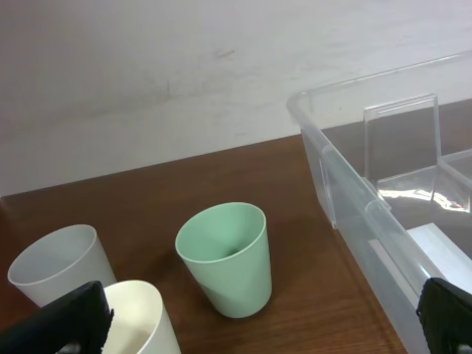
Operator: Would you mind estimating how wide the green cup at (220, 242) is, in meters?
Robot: 0.068 m
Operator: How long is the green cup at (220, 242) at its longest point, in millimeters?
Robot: 101 mm
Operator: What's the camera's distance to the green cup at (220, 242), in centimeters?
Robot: 31.9 cm
